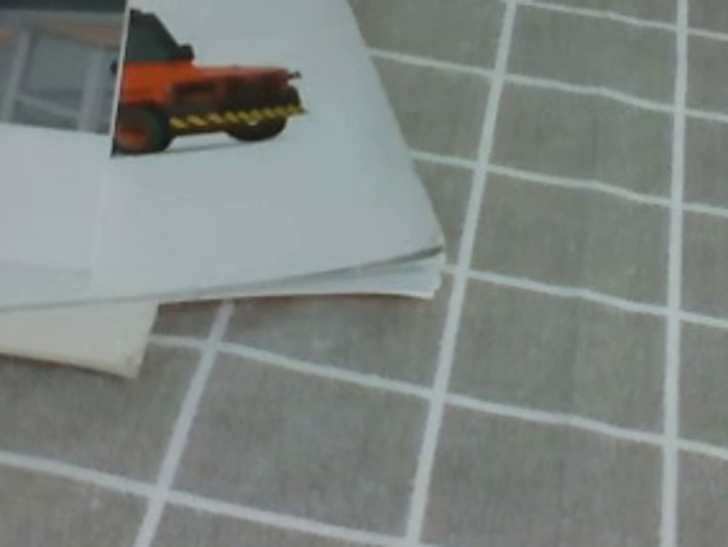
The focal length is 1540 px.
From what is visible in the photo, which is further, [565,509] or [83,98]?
[83,98]

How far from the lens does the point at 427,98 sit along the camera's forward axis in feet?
1.291

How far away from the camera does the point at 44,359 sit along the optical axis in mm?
311

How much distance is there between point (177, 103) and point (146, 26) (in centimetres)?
3.2

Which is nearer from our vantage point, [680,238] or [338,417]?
[338,417]

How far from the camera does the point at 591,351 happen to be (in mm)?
335

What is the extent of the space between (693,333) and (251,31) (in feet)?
0.439

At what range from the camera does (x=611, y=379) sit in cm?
32.9

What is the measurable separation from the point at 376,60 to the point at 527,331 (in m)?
0.101

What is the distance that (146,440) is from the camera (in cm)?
30.2

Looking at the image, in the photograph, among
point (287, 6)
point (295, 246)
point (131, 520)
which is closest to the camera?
point (131, 520)

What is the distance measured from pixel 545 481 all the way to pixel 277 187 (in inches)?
3.55

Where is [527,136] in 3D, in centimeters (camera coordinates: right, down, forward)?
(4.1, -3.4, 38.6)

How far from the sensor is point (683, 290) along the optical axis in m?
0.352

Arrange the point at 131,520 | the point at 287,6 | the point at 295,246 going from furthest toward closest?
the point at 287,6 → the point at 295,246 → the point at 131,520

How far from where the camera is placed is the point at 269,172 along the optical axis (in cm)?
35.0

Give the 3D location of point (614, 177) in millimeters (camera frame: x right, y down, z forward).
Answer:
(61, -23, 378)

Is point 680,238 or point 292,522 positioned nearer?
point 292,522

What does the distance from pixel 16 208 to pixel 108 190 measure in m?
0.021

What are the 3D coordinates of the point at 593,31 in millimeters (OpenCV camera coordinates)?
(63, -66, 423)

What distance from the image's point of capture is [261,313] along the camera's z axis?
0.330m

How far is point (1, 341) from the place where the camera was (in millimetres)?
311

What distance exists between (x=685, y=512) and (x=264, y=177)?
0.384 feet
